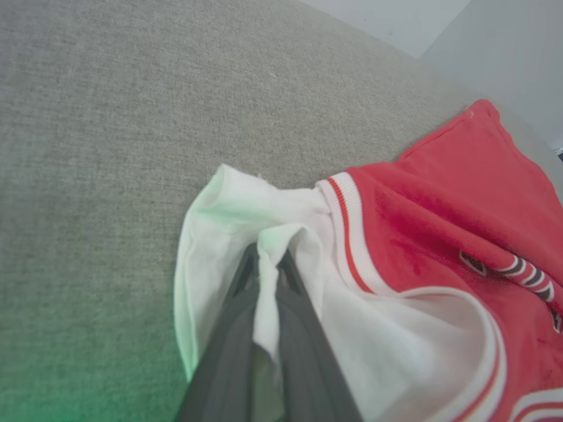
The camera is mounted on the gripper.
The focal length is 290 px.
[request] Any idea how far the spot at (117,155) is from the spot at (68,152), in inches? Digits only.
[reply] 0.6
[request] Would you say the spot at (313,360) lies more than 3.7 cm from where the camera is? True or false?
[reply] True.
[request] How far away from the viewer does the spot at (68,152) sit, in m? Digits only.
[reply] 0.092
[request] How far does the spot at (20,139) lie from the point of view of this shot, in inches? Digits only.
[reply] 3.4
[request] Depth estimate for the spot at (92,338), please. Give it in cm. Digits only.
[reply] 7.3
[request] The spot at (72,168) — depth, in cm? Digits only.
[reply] 9.0
